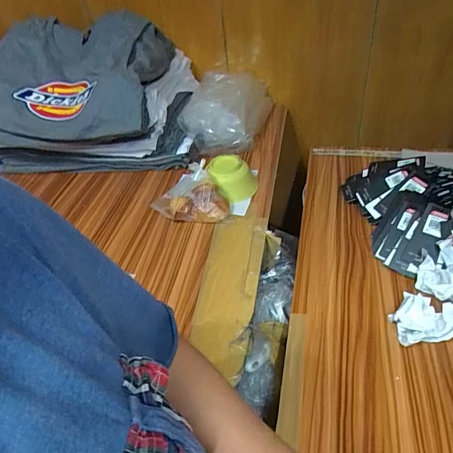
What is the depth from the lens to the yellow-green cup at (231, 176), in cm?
84.6
